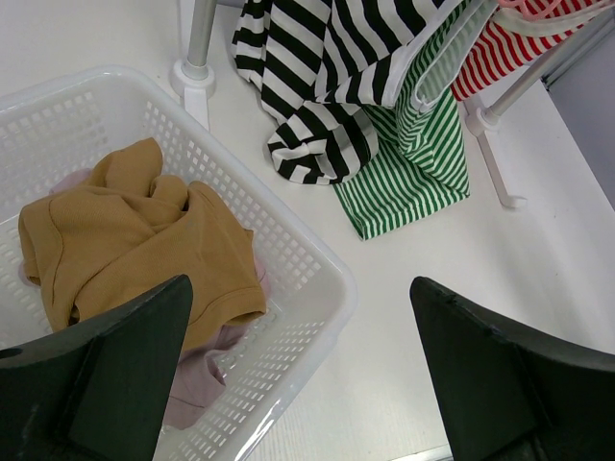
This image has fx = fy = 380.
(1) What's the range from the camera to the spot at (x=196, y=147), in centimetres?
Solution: 37.5 cm
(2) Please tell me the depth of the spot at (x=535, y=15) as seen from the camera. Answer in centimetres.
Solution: 37.9 cm
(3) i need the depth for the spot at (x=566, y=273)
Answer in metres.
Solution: 0.610 m
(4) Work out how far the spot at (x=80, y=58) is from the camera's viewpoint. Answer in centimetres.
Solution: 48.9 cm
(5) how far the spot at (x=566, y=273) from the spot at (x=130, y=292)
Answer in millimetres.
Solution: 649 mm
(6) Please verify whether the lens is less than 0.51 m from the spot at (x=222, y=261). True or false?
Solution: True
